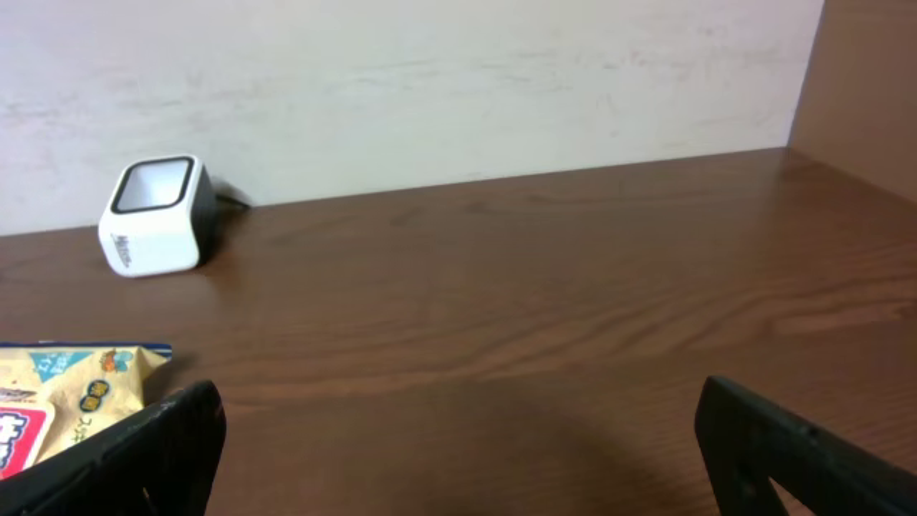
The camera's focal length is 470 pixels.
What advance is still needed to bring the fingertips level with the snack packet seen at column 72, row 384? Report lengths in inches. 6 in
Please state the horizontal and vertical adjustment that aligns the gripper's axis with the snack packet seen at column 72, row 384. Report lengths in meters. Left 0.23 m; down 0.12 m
